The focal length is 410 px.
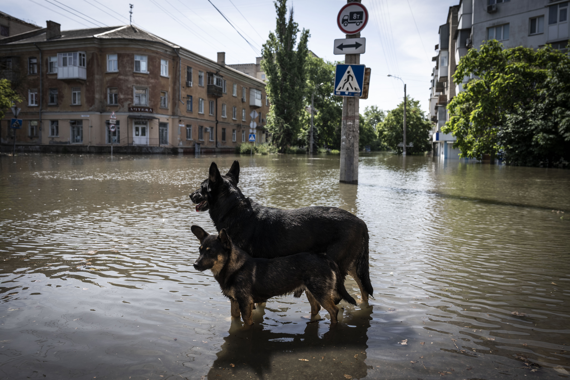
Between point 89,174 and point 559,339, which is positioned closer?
point 559,339

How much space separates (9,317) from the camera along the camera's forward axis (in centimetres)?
331

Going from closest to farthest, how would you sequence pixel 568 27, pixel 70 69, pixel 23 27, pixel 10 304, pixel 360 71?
pixel 10 304 → pixel 360 71 → pixel 568 27 → pixel 70 69 → pixel 23 27

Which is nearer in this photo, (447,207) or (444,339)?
(444,339)

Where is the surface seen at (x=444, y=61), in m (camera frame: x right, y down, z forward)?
(20.95, -16.92, 53.88)

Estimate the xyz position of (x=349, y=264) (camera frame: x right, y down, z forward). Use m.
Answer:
(0.57, 0.67, 3.67)

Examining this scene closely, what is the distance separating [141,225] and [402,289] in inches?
180

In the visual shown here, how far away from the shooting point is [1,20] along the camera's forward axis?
54.6m

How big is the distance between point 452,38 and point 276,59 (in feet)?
71.3

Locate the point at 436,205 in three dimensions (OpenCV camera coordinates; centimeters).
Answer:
(361, 37, 977)

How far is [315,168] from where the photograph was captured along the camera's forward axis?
2298 centimetres

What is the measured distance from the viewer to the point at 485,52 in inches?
1203

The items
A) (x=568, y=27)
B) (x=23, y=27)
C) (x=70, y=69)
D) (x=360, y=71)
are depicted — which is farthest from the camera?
(x=23, y=27)

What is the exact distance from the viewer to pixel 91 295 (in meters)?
3.86

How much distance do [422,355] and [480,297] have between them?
146 centimetres

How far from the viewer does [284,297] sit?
4.07m

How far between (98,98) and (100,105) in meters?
0.85

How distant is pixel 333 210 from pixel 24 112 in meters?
54.6

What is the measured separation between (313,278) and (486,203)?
8.27 meters

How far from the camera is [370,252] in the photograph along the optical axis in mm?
5551

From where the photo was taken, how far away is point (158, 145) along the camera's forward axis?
46.0 meters

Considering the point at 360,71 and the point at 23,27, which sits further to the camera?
the point at 23,27

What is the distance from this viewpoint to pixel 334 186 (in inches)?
512
